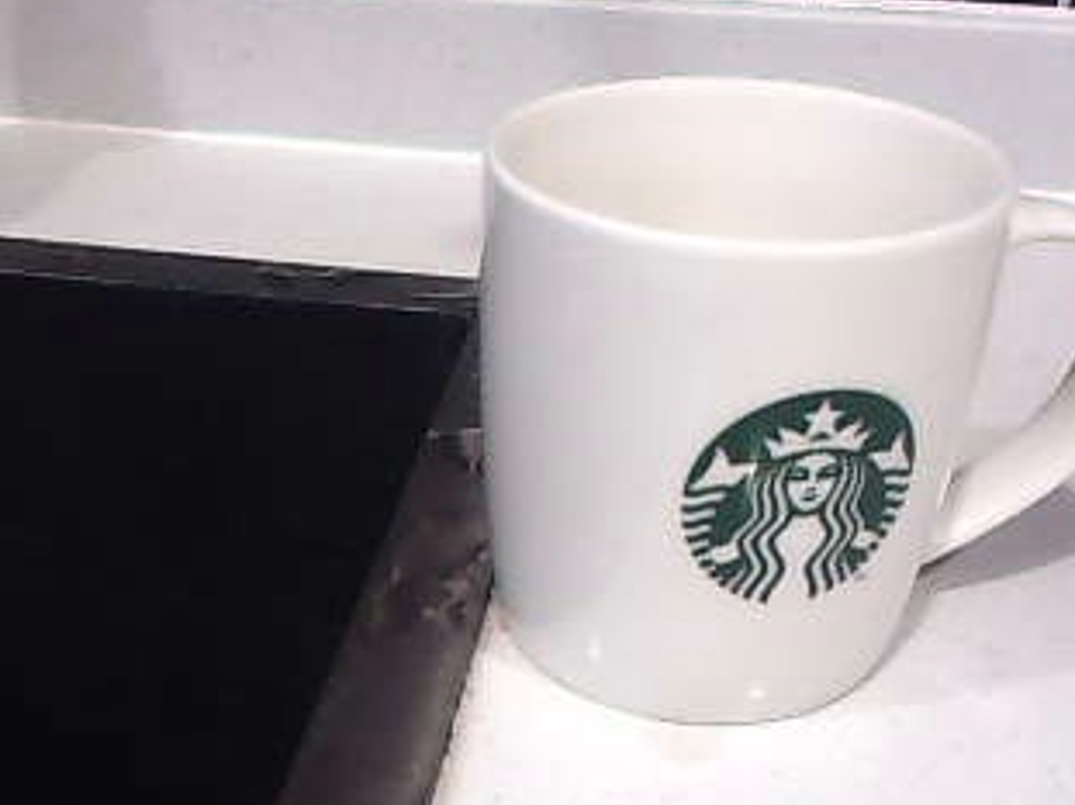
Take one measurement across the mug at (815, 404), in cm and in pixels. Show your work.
True span ≈ 11.3 cm
Endpoints: (815, 88), (815, 706)
Span in the image = 706 − 88 = 618 px
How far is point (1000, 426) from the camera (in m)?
0.38
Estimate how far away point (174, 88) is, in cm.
53.7
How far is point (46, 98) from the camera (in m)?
0.55
